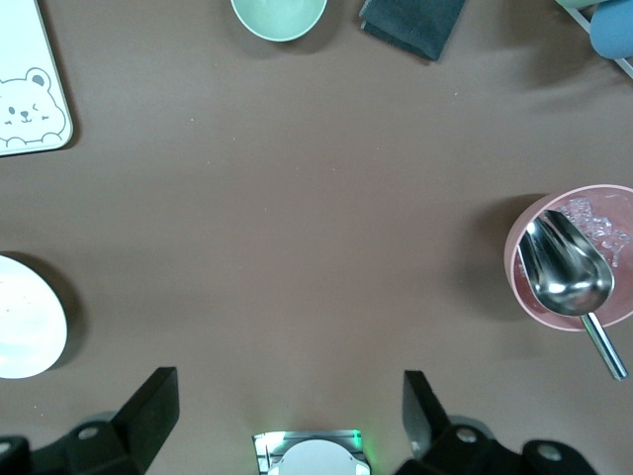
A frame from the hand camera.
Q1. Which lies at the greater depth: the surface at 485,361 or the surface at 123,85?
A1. surface at 485,361

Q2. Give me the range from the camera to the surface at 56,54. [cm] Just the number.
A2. 53.6

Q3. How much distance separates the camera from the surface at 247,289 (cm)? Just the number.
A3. 62.0

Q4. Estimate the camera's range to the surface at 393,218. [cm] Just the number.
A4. 58.0

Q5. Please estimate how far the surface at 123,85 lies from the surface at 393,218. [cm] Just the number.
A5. 43.7

